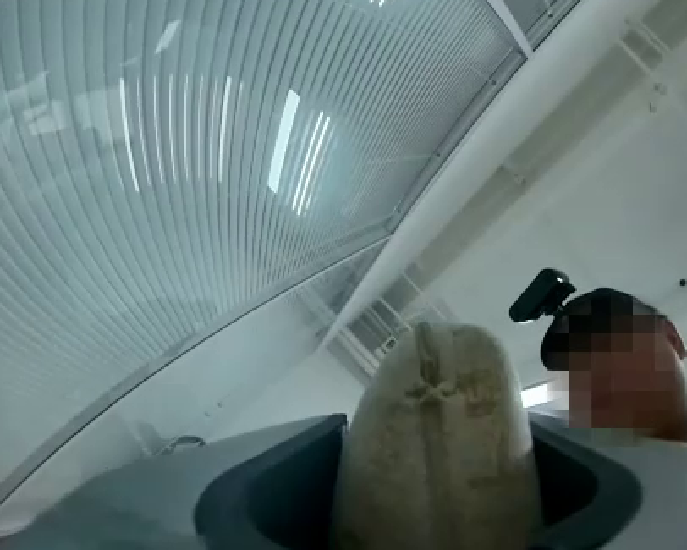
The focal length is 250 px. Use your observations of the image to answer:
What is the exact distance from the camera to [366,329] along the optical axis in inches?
127.03

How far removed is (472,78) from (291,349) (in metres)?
2.019

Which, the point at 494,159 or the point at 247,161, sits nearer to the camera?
the point at 247,161

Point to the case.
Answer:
(437,523)

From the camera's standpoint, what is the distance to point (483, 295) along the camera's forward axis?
89.21 inches

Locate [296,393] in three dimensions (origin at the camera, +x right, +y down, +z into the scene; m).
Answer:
(-0.528, 1.235, 2.601)

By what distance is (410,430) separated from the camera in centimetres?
7.4

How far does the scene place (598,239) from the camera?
1.323 meters

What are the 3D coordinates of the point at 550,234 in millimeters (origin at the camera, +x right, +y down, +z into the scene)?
(1652, -352, 1600)

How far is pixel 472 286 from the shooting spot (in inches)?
90.78

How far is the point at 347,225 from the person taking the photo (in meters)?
1.047

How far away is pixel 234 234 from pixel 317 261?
502mm

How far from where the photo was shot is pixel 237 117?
0.387 meters

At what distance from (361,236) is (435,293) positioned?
5.729 feet

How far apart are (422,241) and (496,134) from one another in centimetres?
111.9

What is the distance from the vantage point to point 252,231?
67.8 cm

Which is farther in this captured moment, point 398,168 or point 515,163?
point 515,163

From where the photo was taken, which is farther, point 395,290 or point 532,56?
point 395,290
